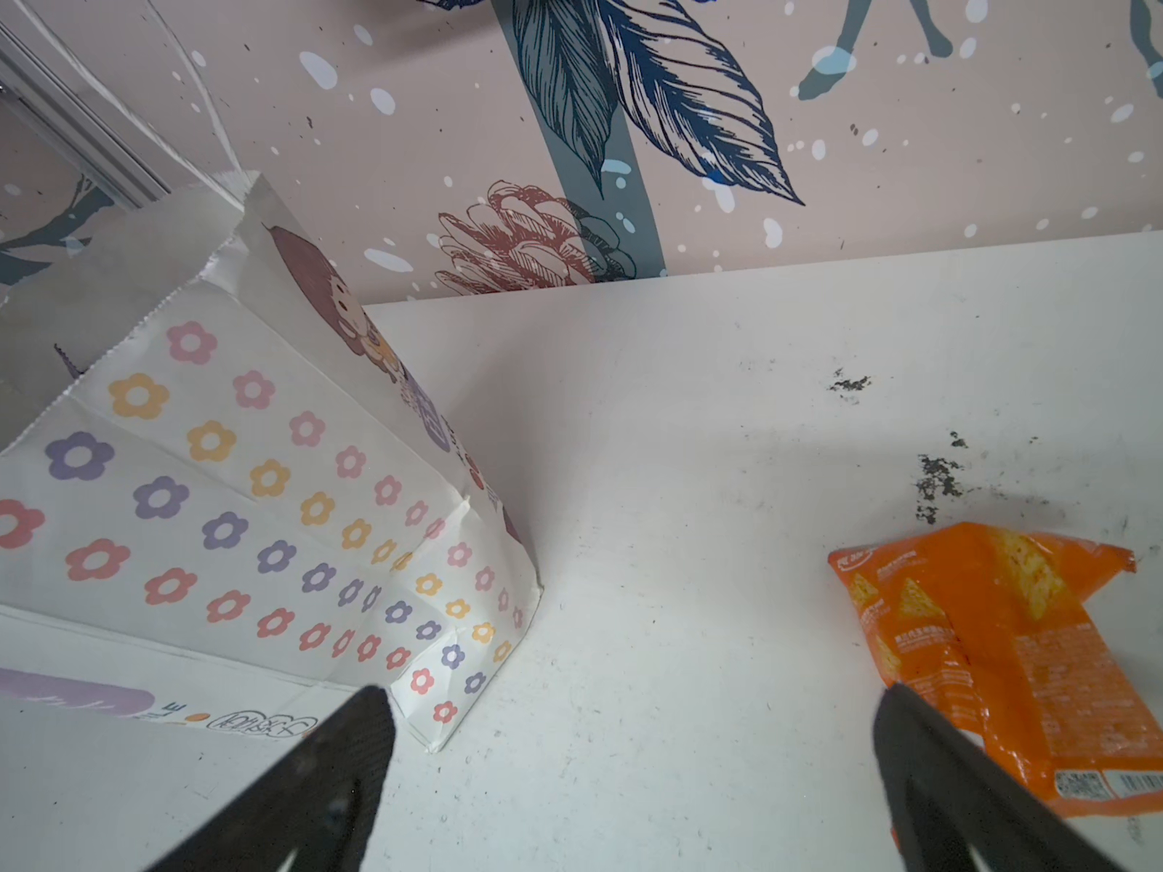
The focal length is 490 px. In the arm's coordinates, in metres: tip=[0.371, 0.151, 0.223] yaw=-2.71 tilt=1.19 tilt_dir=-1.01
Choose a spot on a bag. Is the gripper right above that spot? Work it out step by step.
Bag: at (242, 492)
Where the gripper would land: (755, 805)
Gap right in the image ≈ -0.151 m
Gap up in the image ≈ 0.078 m
Image right, in the arm's axes = (cos(yaw), sin(yaw)) = (cos(-2.71), sin(-2.71)) = (-0.908, -0.418)
Image up, in the arm's axes = (-sin(yaw), cos(yaw)) = (0.418, -0.908)
Move = gap right × image right + gap up × image up = -0.151 × (-0.908, -0.418) + 0.078 × (0.418, -0.908) = (0.170, -0.008) m
New position = tip + move = (0.371, 0.151) + (0.170, -0.008) = (0.541, 0.143) m
Distance to move = √(0.170² + (-0.008)²) = 0.170 m
Lined up (within 0.02 m)? 0.170 ≥ 0.02, so no
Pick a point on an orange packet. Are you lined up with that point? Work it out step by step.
Orange packet: at (1027, 655)
Where the gripper would land: (755, 805)
Gap right in the image ≈ 0.127 m
Gap up in the image ≈ 0.041 m
Image right, in the arm's axes = (cos(yaw), sin(yaw)) = (cos(-2.71), sin(-2.71)) = (-0.908, -0.418)
Image up, in the arm's axes = (-sin(yaw), cos(yaw)) = (0.418, -0.908)
Move = gap right × image right + gap up × image up = 0.127 × (-0.908, -0.418) + 0.041 × (0.418, -0.908) = (-0.098, -0.090) m
New position = tip + move = (0.371, 0.151) + (-0.098, -0.090) = (0.273, 0.061) m
Distance to move = √((-0.098)² + (-0.090)²) = 0.133 m
Lined up (within 0.02 m)? 0.133 ≥ 0.02, so no
